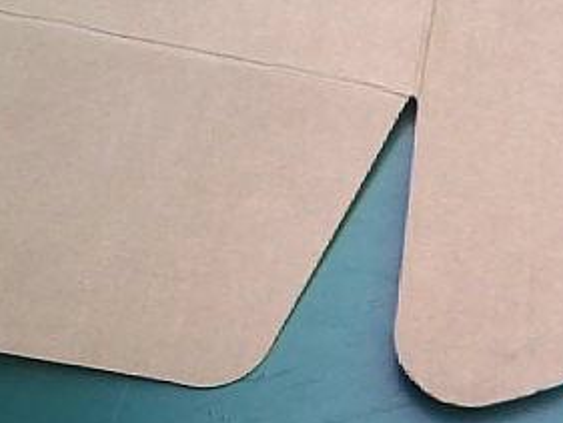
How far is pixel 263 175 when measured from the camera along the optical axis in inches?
11.17

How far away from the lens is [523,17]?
30.7cm

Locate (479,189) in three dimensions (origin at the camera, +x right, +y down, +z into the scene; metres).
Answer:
(0.058, -0.007, 0.286)

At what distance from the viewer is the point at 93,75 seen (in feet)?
0.964

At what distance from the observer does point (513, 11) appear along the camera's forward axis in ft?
1.011

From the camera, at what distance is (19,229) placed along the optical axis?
0.280m

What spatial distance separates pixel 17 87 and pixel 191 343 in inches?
3.56

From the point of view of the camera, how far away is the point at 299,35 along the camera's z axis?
11.79 inches

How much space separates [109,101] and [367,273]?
89 millimetres

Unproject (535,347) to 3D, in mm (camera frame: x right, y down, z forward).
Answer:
(70, 37, 266)

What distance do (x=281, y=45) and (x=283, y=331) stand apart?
0.086 m

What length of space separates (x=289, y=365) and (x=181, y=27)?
0.106 metres

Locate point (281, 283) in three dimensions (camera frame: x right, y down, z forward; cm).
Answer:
(0.0, 2.0, 27.4)

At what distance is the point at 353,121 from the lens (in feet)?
0.950

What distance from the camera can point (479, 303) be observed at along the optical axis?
0.887 feet

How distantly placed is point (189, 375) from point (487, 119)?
0.380ft

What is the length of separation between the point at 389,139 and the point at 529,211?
0.153ft

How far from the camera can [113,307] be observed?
273 mm
